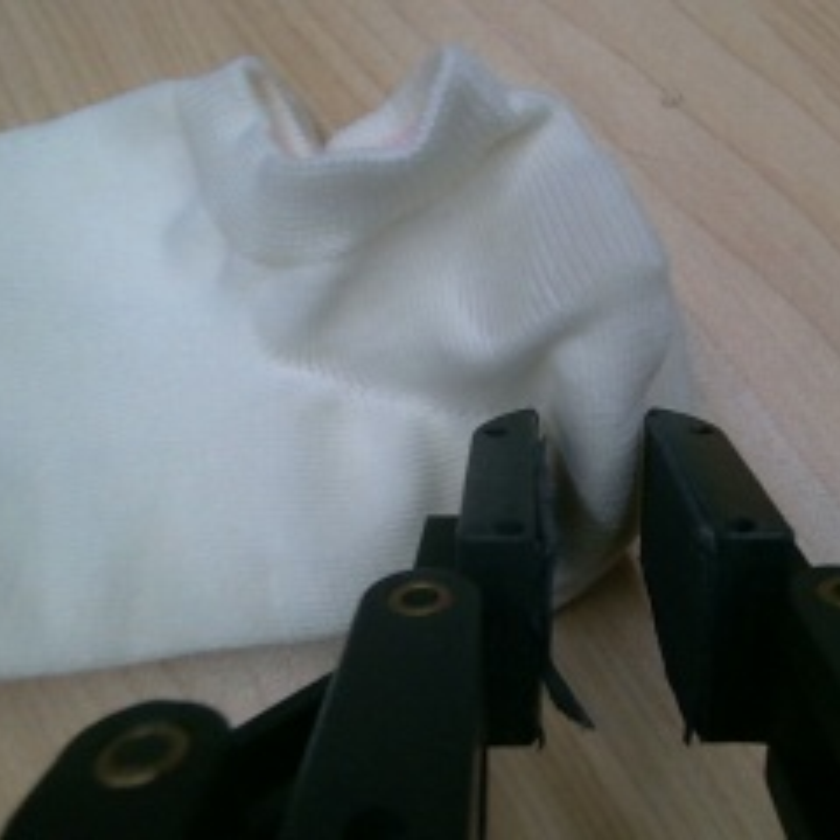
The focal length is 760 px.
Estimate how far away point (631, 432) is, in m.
0.091
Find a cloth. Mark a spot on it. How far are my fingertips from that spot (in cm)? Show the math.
Where the fingertips would meet: pixel (591, 464), depth ≈ 11.2 cm
Cloth: pixel (173, 323), depth ≈ 9.5 cm
Ahead = object depth - fingertip depth = 9.5 - 11.2 = -1.7 cm
Right of the fingertips ≈ -5.4 cm
Down from the fingertips ≈ -1.9 cm
Distance = √(ahead² + right² + down²) = √((-1.7)² + (-5.4)² + (-1.9)²) = 6.0 cm
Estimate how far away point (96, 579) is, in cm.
8.8
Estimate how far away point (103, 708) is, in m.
0.089
